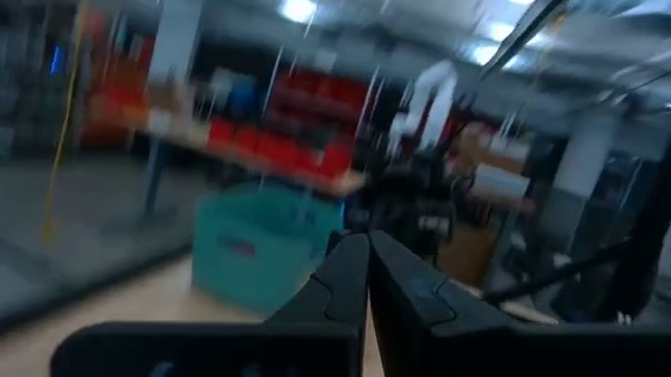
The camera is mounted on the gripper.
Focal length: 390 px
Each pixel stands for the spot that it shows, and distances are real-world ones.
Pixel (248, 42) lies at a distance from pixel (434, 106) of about 266 cm.
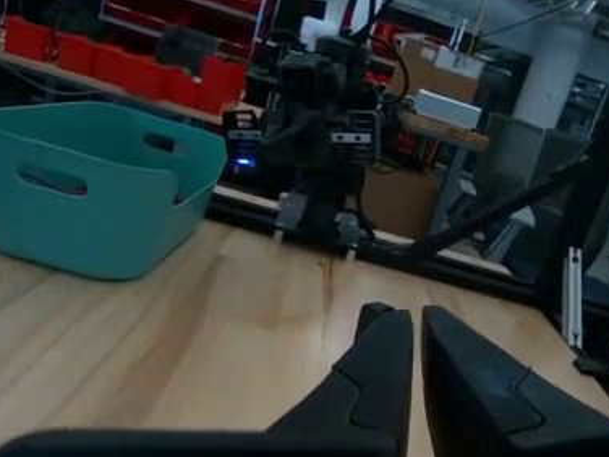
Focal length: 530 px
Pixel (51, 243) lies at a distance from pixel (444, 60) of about 226 cm.
